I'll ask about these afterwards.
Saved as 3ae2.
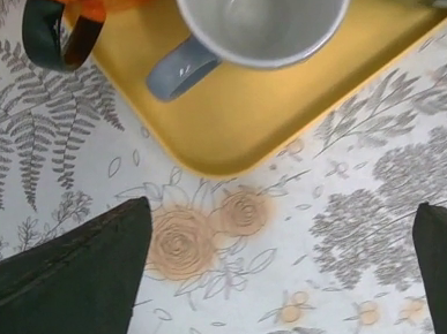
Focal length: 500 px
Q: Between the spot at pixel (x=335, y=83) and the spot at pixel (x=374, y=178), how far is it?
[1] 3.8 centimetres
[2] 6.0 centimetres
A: 2
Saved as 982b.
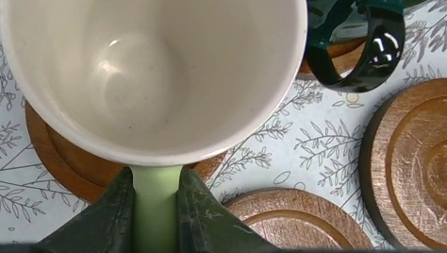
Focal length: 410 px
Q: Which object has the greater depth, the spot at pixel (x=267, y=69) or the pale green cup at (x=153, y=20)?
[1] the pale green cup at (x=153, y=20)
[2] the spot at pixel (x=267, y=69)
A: 1
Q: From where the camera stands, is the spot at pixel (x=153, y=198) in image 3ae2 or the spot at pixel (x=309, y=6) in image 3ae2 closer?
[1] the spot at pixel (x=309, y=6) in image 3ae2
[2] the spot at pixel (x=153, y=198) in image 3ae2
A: 1
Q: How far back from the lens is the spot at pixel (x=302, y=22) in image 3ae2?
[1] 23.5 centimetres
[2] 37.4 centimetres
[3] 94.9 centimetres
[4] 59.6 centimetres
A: 1
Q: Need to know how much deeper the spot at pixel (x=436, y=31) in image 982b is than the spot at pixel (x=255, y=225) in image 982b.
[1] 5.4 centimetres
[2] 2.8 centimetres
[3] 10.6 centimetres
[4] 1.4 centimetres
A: 1
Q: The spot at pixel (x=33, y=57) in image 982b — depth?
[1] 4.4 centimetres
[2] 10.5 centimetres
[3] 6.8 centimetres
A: 2
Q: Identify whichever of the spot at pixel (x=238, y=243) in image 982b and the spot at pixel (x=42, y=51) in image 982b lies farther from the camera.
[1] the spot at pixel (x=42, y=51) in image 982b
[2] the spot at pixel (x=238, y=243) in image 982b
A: 1
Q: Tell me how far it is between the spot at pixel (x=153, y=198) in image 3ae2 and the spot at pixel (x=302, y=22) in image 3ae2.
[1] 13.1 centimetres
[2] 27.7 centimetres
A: 1
